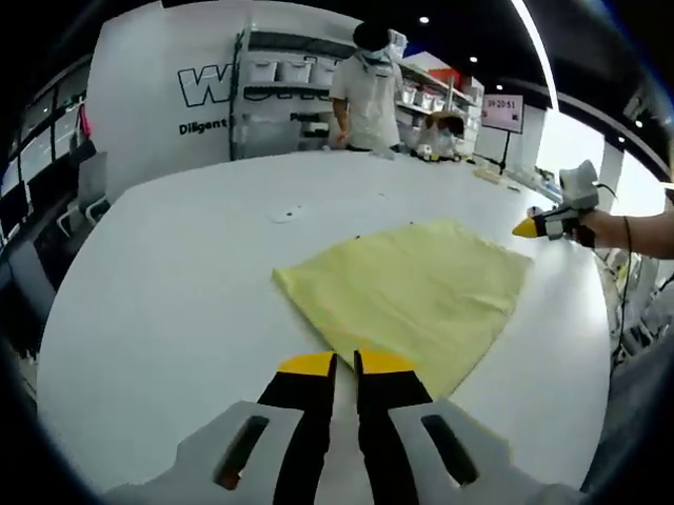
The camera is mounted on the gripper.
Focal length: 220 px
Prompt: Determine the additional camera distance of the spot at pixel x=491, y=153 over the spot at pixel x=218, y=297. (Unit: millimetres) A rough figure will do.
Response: Roughly 3462 mm farther from the camera.

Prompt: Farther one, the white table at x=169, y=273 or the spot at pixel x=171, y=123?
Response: The spot at pixel x=171, y=123 is further away.

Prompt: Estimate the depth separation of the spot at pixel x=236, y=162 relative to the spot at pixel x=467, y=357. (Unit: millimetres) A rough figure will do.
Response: It's 579 mm deeper.

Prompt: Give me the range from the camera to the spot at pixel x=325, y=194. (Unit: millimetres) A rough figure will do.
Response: About 480 mm.

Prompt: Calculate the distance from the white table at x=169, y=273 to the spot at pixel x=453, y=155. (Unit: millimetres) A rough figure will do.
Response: Around 1744 mm, point to point.

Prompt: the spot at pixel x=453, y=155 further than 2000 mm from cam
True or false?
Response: False.

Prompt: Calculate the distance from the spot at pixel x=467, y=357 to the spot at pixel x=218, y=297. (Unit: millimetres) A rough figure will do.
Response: 252 mm

